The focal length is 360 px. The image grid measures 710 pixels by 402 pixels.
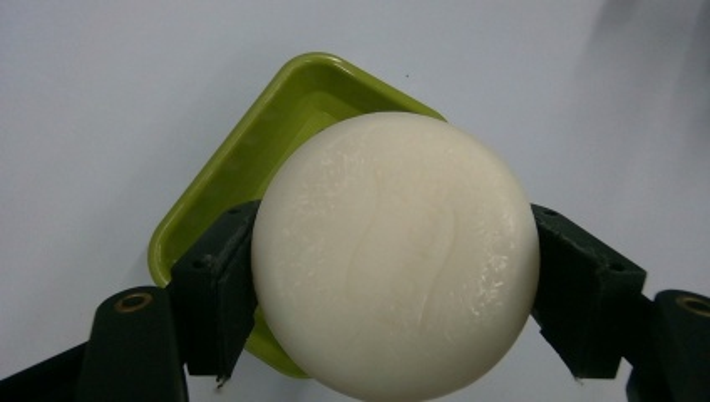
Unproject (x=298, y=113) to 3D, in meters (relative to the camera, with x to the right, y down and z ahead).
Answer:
(-0.030, -0.047, 0.193)

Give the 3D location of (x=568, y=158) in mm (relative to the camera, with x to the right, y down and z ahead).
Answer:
(125, -25, 212)

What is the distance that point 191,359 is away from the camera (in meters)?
0.070

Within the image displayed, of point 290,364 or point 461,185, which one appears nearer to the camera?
point 461,185

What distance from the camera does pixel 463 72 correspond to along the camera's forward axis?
224mm

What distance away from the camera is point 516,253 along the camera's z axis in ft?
0.246

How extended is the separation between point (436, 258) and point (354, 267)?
0.66 inches

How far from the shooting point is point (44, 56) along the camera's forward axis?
0.211 m

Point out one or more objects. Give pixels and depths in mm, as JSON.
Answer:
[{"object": "soap", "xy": [396, 255], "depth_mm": 74}]

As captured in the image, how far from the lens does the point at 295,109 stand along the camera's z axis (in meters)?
0.191

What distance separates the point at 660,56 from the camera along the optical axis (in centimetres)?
23.6

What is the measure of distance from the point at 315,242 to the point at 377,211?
14 mm

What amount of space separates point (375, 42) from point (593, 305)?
7.90 inches

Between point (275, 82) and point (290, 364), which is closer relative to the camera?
point (290, 364)

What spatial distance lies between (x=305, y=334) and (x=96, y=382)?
34 millimetres

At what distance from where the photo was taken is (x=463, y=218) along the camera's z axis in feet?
0.248

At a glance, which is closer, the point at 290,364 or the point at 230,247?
the point at 230,247

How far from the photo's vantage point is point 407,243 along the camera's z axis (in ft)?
0.244
